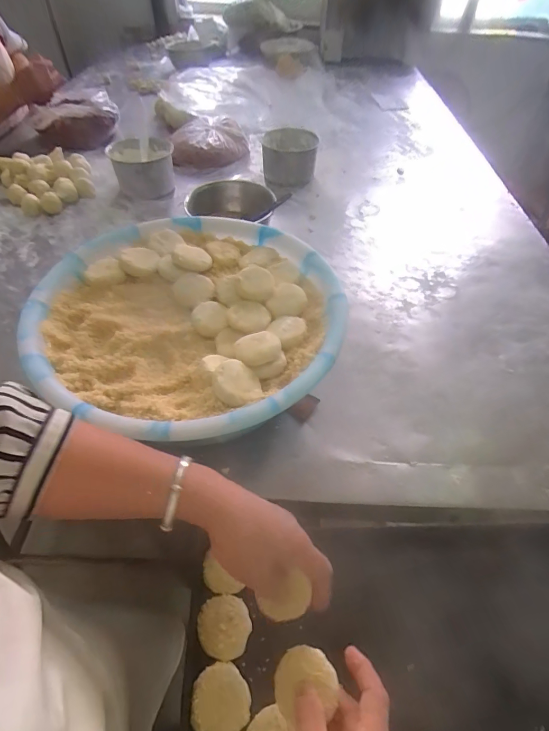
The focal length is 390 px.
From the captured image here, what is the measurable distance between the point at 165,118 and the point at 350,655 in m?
1.345

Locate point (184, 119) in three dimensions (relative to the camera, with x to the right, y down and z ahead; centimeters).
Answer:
(-26.5, -72.9, 115.5)

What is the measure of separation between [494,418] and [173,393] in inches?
17.85

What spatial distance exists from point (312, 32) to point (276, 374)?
1.858 m

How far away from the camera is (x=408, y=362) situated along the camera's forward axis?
2.022 ft

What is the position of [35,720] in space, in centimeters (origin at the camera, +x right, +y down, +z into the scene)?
(-12.8, 19.1, 20.9)

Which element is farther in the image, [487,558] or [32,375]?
[487,558]

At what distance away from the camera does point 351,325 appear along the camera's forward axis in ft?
2.216

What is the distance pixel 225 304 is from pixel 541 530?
505mm

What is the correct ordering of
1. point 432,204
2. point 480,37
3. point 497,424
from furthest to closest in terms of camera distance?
point 480,37, point 432,204, point 497,424

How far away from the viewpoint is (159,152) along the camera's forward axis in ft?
3.014

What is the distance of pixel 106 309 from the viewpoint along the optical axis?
0.536m

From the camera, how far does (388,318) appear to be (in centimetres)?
68.7

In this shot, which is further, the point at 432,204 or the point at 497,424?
the point at 432,204

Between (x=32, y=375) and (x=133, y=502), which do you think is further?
(x=32, y=375)

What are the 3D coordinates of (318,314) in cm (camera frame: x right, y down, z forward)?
(6.1, -7.1, 54.1)

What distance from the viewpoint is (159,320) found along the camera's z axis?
542 millimetres

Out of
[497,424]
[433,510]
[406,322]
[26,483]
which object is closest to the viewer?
[26,483]

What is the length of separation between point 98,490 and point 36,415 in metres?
0.078

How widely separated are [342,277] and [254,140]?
0.648 meters

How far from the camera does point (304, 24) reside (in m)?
1.593

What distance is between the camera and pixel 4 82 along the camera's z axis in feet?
3.703

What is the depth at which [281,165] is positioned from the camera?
92.4cm
